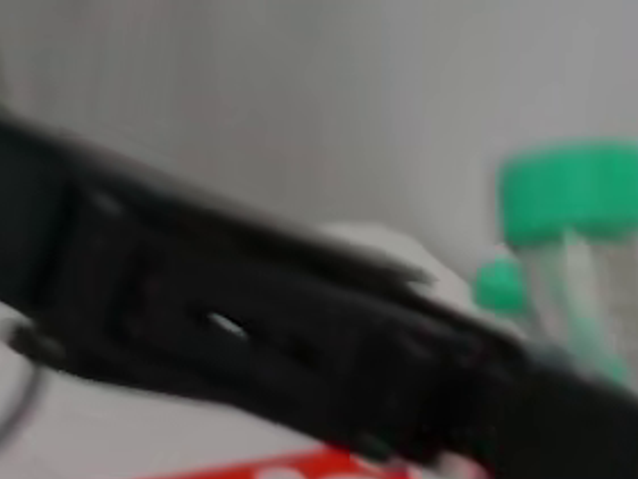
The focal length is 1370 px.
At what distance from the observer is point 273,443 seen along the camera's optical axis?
551mm

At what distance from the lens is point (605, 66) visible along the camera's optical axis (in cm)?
60.2

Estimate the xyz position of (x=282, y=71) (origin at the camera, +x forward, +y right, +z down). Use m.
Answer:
(0.876, -0.023, -0.107)

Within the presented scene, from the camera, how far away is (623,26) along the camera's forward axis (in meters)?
0.589

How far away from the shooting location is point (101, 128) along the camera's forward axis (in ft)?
3.869

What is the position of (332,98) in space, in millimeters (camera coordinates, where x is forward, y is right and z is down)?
(823, 8, -84)

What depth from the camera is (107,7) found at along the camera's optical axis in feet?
3.739

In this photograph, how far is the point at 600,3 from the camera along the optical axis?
601 mm

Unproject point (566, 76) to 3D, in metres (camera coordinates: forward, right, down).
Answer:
(0.627, 0.113, -0.075)

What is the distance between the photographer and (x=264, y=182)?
3.001ft

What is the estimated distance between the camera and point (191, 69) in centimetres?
100.2

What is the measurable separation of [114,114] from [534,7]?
0.573m

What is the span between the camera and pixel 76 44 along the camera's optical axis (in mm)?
1217
